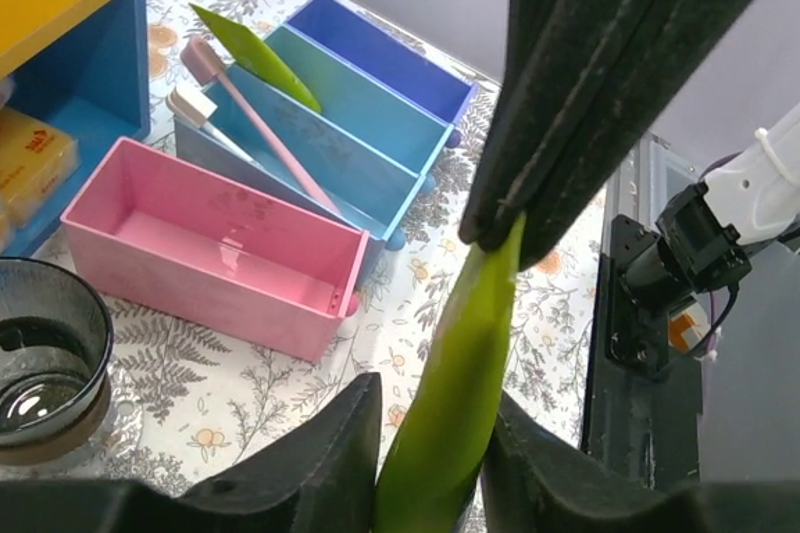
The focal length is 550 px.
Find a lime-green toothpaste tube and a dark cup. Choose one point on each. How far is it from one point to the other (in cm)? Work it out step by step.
Lime-green toothpaste tube: at (425, 483), depth ≈ 10.2 cm
Dark cup: at (56, 324), depth ≈ 27.3 cm
Difference in the image plane ≈ 19.2 cm
Depth difference = 27.3 - 10.2 = 17.1 cm
Total distance = sqrt(difference in the image plane^2 + depth difference^2) = sqrt(19.2^2 + 17.1^2) = 25.7 cm
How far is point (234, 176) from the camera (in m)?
0.386
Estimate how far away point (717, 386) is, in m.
0.562
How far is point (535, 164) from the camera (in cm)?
6.8
